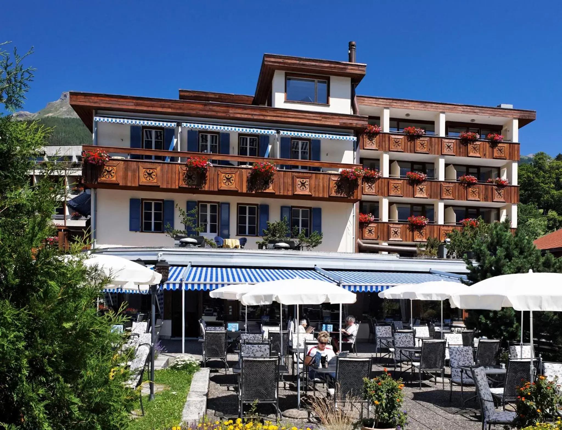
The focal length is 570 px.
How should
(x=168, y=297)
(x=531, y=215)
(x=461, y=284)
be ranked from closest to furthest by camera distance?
(x=461, y=284)
(x=168, y=297)
(x=531, y=215)

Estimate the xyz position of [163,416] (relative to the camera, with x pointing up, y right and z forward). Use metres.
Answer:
(-2.97, -1.73, 8.35)

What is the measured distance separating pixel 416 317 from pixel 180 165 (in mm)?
11493

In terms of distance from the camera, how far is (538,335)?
14.8m

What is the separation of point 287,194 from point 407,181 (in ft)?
37.1

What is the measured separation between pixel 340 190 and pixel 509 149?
49.8 feet

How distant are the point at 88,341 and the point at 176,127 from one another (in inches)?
832

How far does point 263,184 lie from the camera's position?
78.4 ft

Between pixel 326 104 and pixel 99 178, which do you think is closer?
pixel 99 178

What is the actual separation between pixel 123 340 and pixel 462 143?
32457 mm

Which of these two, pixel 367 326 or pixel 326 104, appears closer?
pixel 367 326

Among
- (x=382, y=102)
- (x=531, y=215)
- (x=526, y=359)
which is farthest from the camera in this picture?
(x=531, y=215)

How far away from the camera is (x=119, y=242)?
77.2 ft

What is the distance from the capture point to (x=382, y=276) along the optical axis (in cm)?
1964

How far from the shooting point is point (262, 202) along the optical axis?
82.0 ft

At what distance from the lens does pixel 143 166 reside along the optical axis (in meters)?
22.9

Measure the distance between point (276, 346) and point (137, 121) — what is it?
13499 mm

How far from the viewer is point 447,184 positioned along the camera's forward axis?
33.4 m

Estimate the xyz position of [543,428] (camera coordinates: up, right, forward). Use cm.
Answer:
(-225, 277, 598)

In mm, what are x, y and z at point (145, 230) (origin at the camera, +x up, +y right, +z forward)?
(-664, -5702, 23891)

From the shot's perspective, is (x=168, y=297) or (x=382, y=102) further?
(x=382, y=102)

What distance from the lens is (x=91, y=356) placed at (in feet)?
14.1

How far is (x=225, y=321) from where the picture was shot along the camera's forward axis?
2105cm
